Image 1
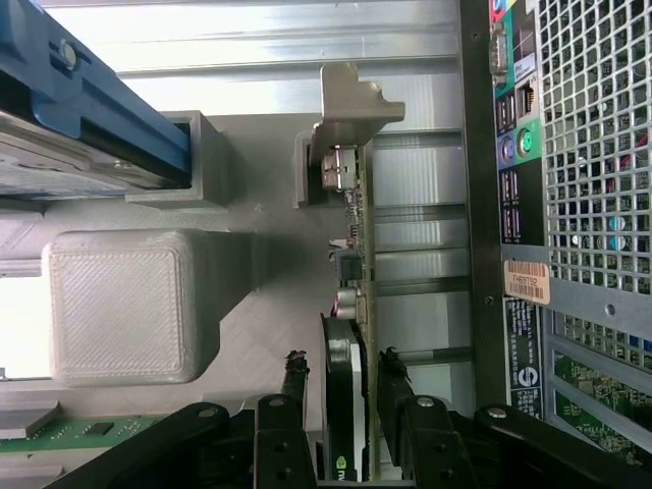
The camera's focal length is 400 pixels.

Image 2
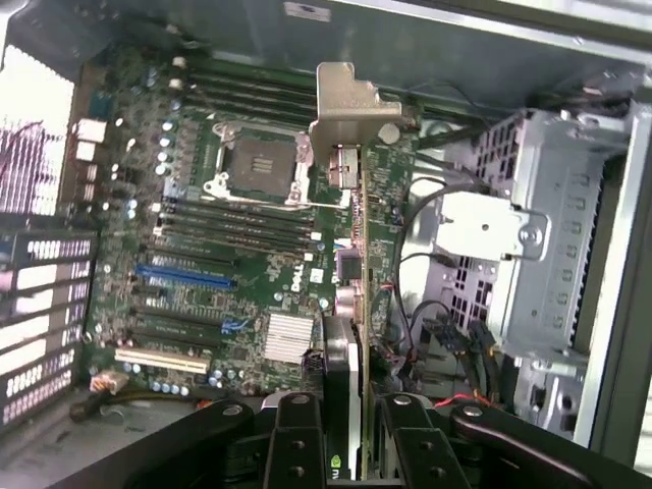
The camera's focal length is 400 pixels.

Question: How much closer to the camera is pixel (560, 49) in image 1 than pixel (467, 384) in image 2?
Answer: 6.9 inches

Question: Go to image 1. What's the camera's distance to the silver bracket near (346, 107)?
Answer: 3.6 inches

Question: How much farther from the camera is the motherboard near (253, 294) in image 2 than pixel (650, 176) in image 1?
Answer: 10.8 inches

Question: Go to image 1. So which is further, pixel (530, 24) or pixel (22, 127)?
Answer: Pixel (530, 24)

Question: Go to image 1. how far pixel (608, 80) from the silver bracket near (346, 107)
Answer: 3.7 inches

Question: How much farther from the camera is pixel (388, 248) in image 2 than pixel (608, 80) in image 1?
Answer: 10.4 inches

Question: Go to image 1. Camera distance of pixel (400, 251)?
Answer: 8.6 inches

